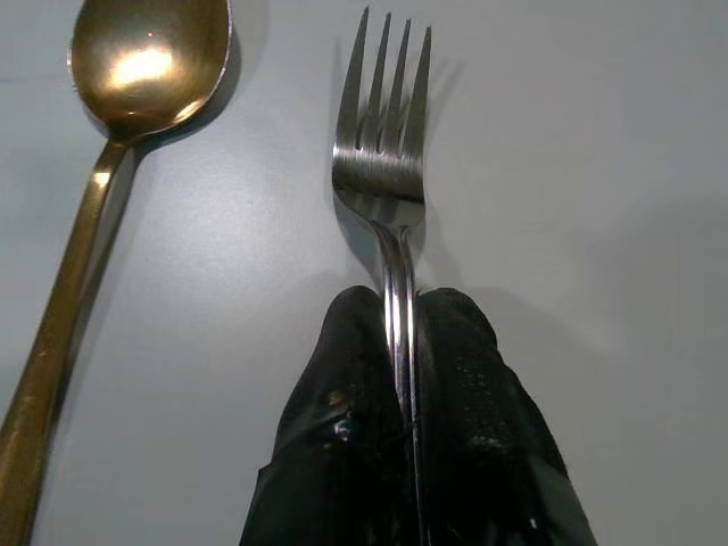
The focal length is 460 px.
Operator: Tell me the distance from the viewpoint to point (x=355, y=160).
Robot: approx. 11.4 centimetres
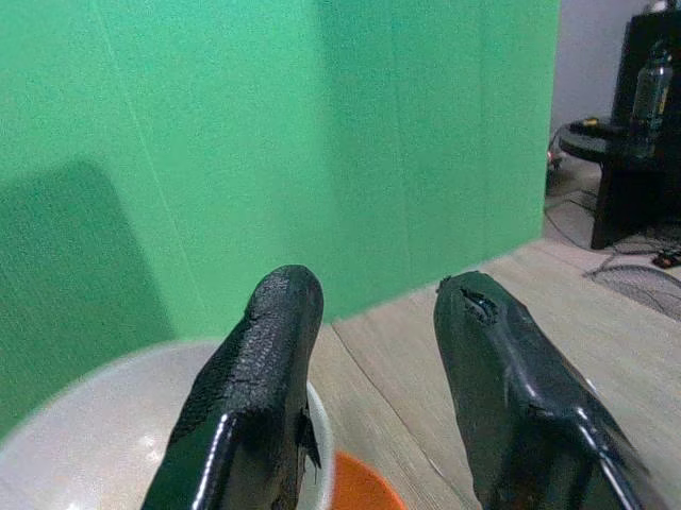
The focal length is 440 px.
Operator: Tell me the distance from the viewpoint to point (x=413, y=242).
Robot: approx. 39.8 centimetres
